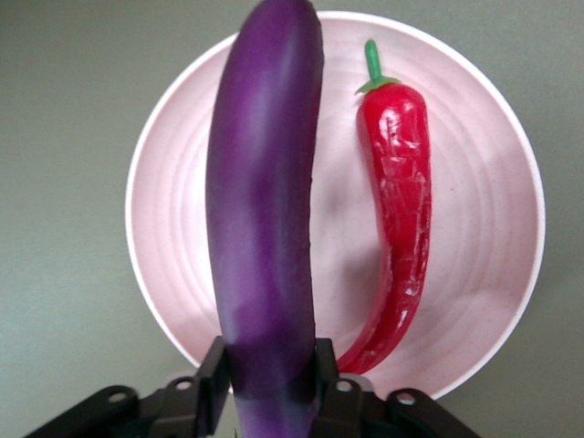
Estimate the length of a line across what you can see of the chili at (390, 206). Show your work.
Physical size ≈ 13.1 cm
Edge pixels: (379, 363), (399, 81)
Apparent size = √((399 - 379)² + (363 - 81)²) = 283 px
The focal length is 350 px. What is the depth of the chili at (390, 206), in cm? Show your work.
Depth = focal length × physical size / apparent size = 350 × 13.1 / 283 = 16.2 cm
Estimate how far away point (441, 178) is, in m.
0.168
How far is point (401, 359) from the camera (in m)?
0.187
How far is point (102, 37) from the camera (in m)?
0.193
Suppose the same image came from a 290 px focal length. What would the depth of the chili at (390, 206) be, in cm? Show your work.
Depth = focal length × physical size / apparent size = 290 × 13.1 / 283 = 13.4 cm
